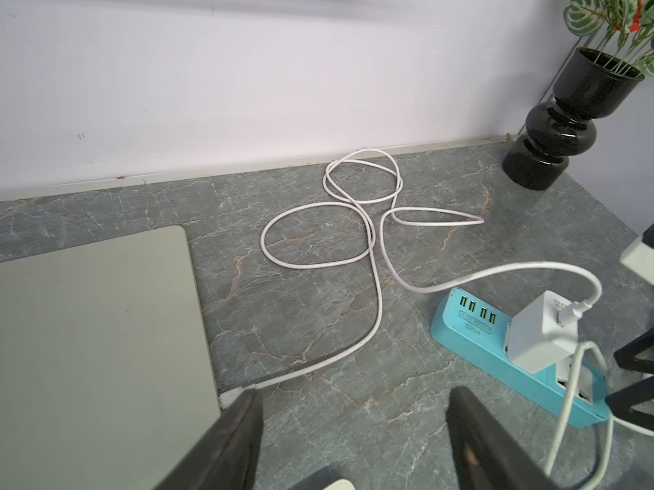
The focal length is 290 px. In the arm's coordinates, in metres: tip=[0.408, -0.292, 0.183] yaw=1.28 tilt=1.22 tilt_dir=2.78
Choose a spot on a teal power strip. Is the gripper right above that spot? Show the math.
Teal power strip: at (470, 325)
Where the gripper would land: (308, 470)
Offset right in the image ≈ 0.143 m
Offset up in the image ≈ 0.104 m
Image right, in the arm's axes = (cos(yaw), sin(yaw)) = (cos(1.28), sin(1.28)) = (0.287, 0.958)
Image up, in the arm's axes = (-sin(yaw), cos(yaw)) = (-0.958, 0.287)
Move = offset right · image right + offset up · image up = 0.143 · (0.287, 0.958) + 0.104 · (-0.958, 0.287) = (-0.059, 0.167) m
Goal = tip + move = (0.408, -0.292) + (-0.059, 0.167) = (0.349, -0.125) m
Length of the move = √((-0.059)² + 0.167²) = 0.177 m
Lined up (within 0.02 m)? 0.177 ≥ 0.02, so no
